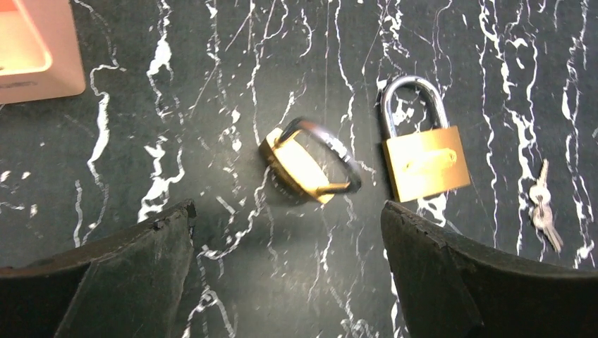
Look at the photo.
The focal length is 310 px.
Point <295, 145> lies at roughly 7.5 in from the camera.
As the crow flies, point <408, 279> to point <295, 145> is 4.1 in.
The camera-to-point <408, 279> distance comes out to 4.5 in.
